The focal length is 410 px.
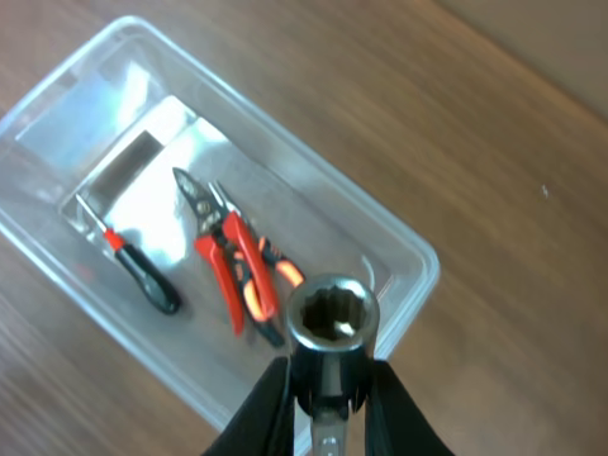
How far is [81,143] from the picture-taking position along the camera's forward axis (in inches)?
14.67

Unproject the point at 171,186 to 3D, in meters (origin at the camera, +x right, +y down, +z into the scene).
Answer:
(-0.125, -0.039, 0.398)

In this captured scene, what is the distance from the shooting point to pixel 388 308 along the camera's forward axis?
373 mm

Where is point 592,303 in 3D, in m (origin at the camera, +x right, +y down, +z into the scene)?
(0.277, 0.072, 0.375)

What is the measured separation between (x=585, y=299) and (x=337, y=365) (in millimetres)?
402

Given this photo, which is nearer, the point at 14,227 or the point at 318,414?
the point at 318,414

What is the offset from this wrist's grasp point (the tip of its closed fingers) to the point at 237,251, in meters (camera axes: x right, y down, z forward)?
(-0.064, -0.014, 0.272)

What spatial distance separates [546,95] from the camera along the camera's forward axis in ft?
1.370

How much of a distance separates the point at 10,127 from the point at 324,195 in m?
0.253

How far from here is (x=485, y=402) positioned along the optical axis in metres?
0.359

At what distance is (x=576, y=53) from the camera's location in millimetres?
378

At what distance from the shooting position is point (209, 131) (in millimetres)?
409

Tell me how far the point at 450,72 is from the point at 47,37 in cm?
41.7

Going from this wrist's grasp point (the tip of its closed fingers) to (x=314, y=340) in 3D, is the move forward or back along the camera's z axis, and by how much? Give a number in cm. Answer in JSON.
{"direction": "back", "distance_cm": 1.9}

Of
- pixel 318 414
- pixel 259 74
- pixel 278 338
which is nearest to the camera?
pixel 318 414

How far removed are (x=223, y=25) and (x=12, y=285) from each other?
1.056 ft

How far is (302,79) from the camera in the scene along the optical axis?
42.2 cm

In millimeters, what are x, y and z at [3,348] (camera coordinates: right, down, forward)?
(-261, 105, 371)

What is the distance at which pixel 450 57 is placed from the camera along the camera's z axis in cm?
42.6

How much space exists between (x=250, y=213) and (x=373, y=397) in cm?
32.7

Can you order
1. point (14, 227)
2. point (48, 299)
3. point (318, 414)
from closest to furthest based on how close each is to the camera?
point (318, 414) < point (14, 227) < point (48, 299)

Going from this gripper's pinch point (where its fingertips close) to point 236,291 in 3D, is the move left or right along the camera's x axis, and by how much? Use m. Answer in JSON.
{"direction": "left", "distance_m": 0.064}

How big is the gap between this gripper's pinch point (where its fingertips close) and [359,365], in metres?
0.018

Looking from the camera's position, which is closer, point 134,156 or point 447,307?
point 447,307

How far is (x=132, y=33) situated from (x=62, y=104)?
78 millimetres

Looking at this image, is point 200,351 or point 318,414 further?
point 200,351

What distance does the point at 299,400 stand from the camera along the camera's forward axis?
90 millimetres
